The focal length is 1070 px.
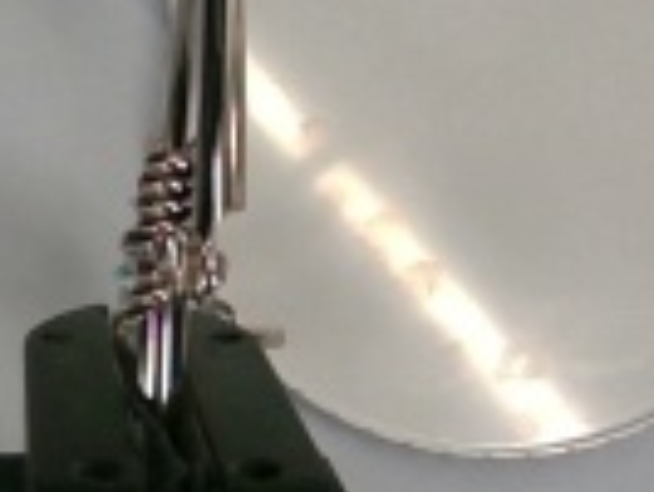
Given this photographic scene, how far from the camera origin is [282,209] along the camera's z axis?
0.288 metres

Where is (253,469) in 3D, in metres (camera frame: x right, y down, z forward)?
(-0.006, 0.017, 0.083)

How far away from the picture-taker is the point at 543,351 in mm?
294

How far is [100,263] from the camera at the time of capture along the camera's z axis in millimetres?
292

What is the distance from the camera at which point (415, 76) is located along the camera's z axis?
29.8cm

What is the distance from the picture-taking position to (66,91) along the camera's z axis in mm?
295

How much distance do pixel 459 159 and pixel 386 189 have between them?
20mm

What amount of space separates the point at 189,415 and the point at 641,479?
235 mm

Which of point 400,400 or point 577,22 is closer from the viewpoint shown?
point 400,400

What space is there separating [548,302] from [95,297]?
117 mm

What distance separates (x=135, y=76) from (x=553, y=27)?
0.109m

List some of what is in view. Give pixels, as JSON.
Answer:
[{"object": "metal key ring", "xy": [208, 17]}]

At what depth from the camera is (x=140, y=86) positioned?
298mm

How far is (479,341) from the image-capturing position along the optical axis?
0.292 m

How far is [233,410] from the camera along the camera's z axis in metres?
0.091

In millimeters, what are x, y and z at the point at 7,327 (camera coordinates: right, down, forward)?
(-87, 22, 287)
